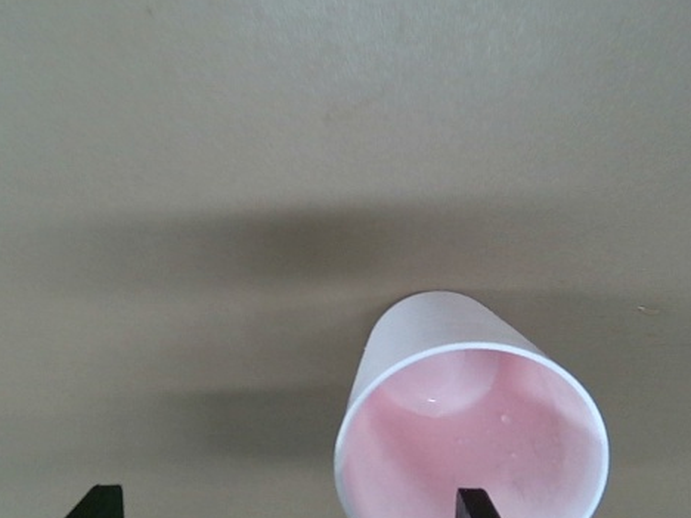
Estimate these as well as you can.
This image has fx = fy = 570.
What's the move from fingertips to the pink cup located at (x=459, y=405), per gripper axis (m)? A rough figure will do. That's 0.06 m right, 0.01 m up and 0.07 m forward.
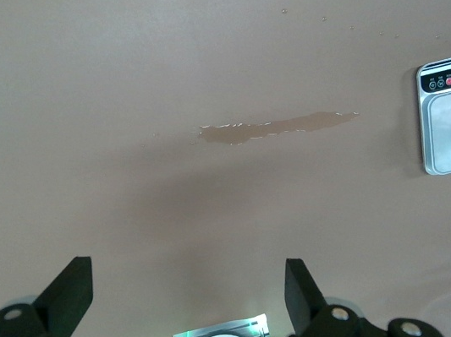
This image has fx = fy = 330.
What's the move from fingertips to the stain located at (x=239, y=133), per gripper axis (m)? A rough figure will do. That's 0.06 m right, 0.04 m up and 0.42 m forward.
